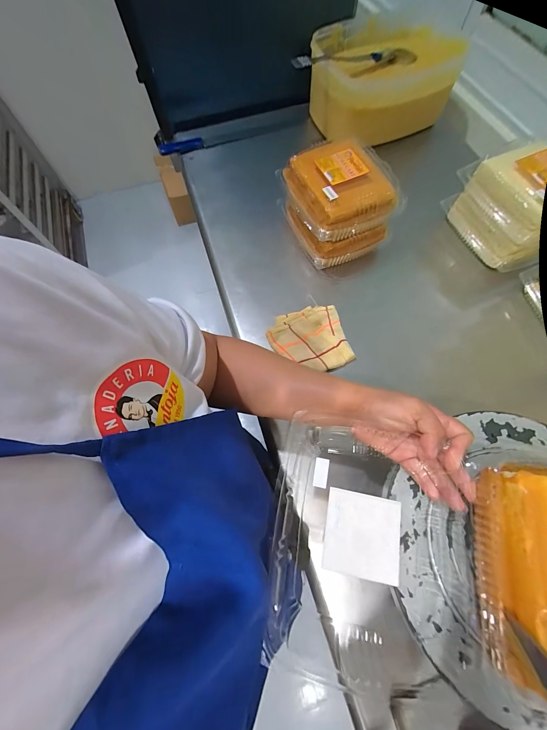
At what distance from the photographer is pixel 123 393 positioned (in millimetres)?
172

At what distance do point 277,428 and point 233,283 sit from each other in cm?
30.4

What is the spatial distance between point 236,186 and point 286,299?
0.361 m

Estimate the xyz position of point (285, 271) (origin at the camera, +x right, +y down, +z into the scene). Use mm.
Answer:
(25, -195, 583)

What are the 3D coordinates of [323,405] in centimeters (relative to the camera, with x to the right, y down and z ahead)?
(5.7, 4.6, 32.2)

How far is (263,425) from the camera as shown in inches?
19.00

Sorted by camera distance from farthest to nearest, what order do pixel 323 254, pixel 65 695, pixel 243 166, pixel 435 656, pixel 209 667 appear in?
1. pixel 243 166
2. pixel 323 254
3. pixel 435 656
4. pixel 209 667
5. pixel 65 695

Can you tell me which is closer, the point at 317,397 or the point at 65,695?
the point at 65,695

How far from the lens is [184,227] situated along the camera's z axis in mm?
1930

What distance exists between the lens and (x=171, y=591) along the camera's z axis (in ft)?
0.554

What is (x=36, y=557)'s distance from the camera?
12.3cm

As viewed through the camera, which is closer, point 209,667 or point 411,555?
point 209,667

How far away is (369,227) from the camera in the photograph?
525mm

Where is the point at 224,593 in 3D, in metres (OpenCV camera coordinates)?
(-0.028, 0.130, 0.159)

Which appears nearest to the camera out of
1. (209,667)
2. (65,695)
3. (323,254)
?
(65,695)

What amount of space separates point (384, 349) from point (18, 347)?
0.520m

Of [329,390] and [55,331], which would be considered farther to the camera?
[329,390]

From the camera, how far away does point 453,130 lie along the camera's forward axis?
765mm

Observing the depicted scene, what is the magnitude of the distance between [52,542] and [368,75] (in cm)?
99.2

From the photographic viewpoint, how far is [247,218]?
64.0 centimetres

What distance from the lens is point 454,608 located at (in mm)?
274

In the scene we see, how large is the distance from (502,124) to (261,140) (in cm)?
65.1

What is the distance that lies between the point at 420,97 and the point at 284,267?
0.558m
